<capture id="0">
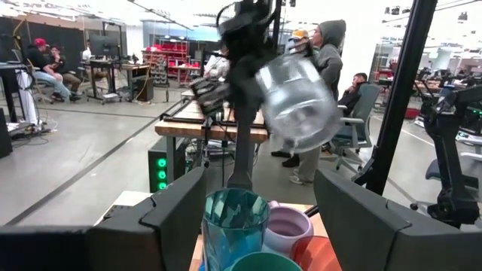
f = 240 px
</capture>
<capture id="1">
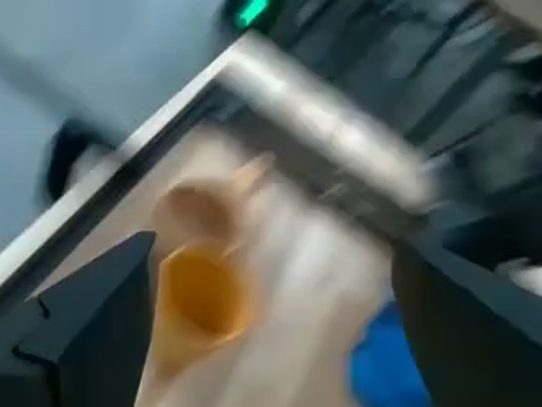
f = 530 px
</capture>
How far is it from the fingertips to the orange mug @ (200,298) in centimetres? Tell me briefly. Looks like 31.9 cm.
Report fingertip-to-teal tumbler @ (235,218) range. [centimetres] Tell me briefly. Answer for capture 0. 26.6 cm.
